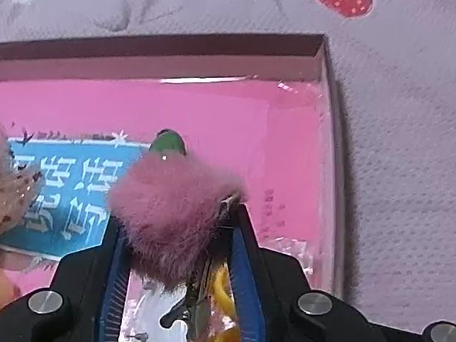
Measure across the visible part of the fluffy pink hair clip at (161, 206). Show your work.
Physical size ≈ 3.0 cm
Edge pixels: (119, 177), (211, 241)
Size in pixels = √((211 − 119)² + (241 − 177)²) = 112 px
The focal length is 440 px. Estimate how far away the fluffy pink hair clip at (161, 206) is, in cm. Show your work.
Depth = focal length × physical size / size in pixels = 440 × 3.0 / 112 = 11.8 cm
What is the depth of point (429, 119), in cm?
24.3
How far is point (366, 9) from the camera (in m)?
0.327
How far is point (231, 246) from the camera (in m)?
0.108
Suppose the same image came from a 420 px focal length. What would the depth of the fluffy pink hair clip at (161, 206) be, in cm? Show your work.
Depth = focal length × physical size / size in pixels = 420 × 3.0 / 112 = 11.2 cm
